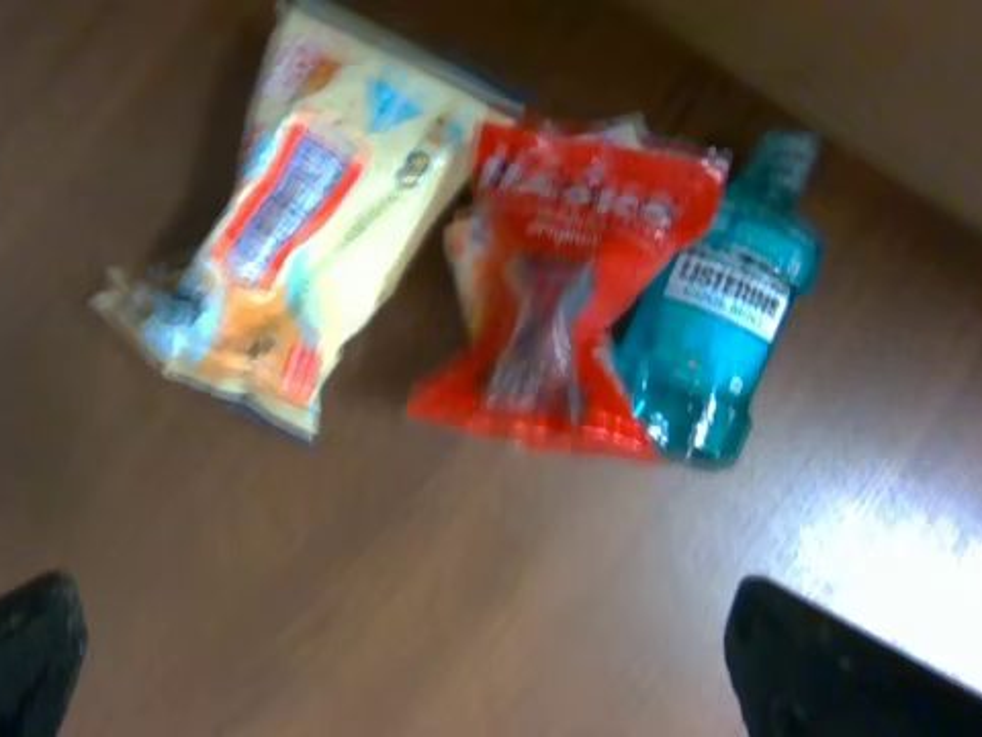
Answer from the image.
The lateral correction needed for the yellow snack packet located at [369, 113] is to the left.
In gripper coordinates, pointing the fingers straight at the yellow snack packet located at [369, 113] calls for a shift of 2 cm left and 5 cm up.
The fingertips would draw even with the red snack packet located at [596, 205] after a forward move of 23 cm.
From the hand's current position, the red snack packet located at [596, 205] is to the right.
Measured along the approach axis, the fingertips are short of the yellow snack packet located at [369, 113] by 28 cm.
